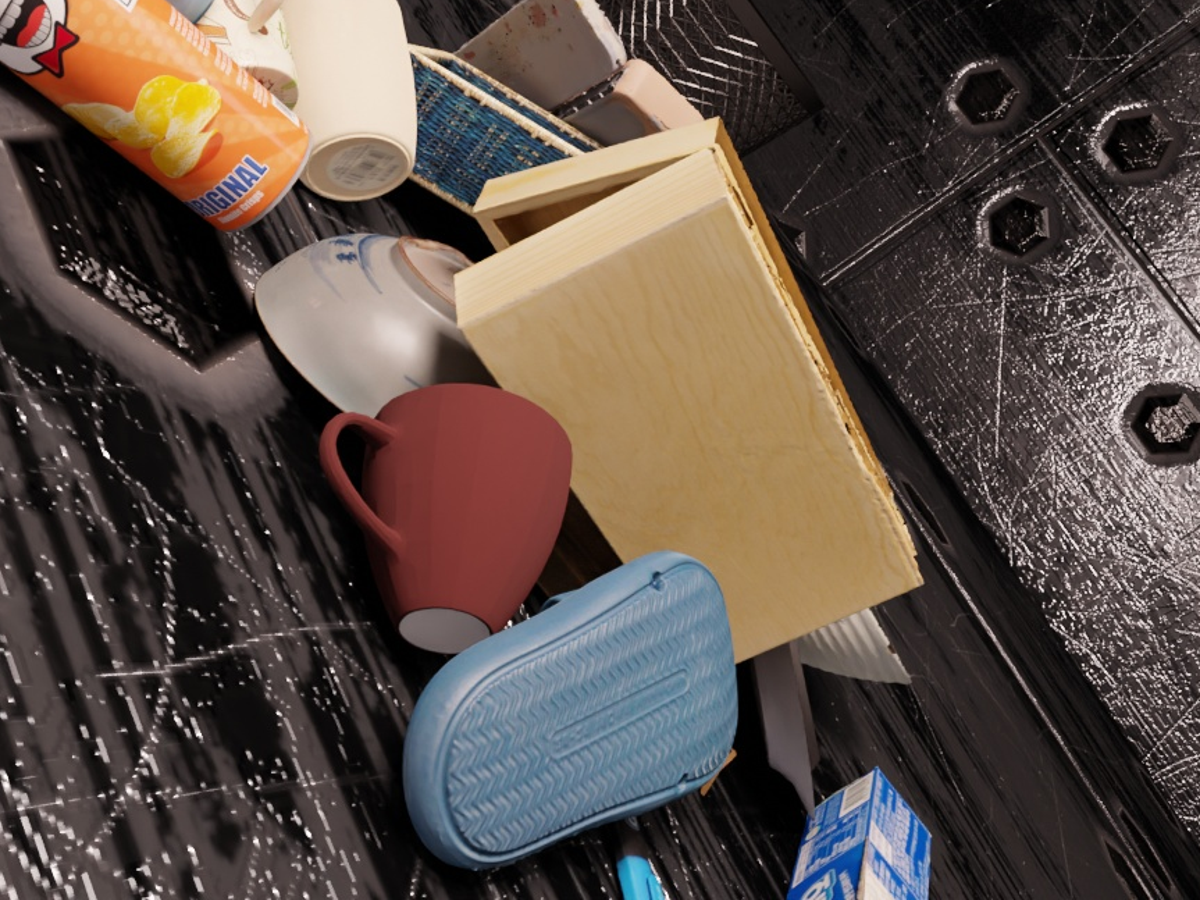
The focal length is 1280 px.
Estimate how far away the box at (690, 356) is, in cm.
61.1
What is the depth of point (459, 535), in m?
0.464
